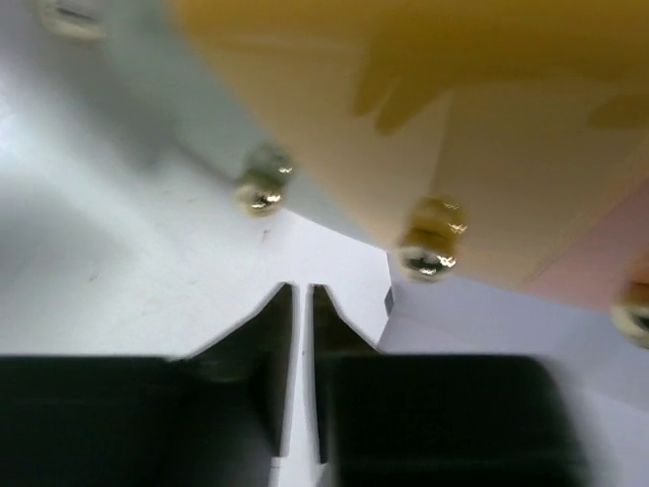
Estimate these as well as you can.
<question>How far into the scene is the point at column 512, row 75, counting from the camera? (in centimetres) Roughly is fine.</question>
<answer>Maybe 7 centimetres.</answer>
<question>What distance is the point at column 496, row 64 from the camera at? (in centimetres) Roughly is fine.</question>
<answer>Approximately 7 centimetres.</answer>
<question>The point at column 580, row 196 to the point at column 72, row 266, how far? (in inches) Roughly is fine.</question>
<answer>I get 7 inches.</answer>
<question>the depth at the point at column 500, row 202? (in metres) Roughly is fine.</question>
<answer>The depth is 0.11 metres.</answer>
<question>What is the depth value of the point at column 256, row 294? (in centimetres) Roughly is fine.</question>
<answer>Roughly 32 centimetres from the viewpoint.</answer>
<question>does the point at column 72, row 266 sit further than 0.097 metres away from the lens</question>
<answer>Yes.</answer>
